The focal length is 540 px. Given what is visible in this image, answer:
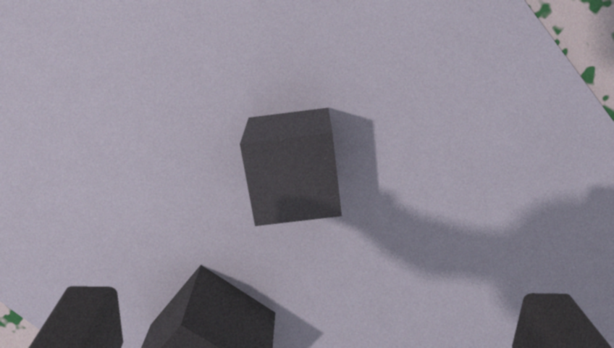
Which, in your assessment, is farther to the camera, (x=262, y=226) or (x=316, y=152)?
(x=262, y=226)

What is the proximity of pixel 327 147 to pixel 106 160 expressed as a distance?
83 mm

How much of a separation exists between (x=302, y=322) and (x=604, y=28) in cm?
15.2

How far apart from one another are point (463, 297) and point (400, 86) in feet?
0.30

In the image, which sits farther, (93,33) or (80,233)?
(80,233)

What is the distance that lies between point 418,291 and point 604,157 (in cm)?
8.3

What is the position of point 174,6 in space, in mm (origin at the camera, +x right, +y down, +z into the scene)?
(-42, -53, 170)

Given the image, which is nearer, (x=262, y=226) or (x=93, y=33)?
(x=93, y=33)

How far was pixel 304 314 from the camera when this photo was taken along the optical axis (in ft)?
0.71

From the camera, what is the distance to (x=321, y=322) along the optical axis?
0.713 feet

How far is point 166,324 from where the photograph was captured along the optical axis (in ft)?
0.63

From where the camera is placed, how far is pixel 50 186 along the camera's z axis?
7.63 inches

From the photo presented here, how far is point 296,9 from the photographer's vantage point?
0.17m

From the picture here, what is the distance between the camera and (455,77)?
7.06 inches

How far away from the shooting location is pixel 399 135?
0.19m

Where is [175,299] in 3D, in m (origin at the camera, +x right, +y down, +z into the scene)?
(-0.051, 0.048, 0.206)

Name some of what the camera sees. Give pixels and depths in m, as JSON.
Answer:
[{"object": "block", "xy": [291, 167], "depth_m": 0.162}]

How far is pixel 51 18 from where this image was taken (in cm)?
17.1
